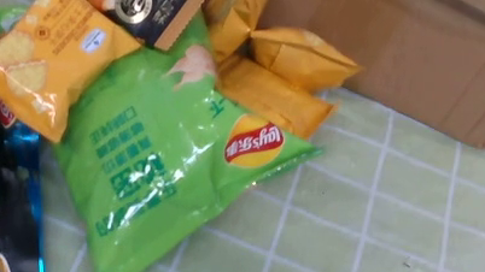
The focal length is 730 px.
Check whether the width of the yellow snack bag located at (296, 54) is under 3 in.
yes
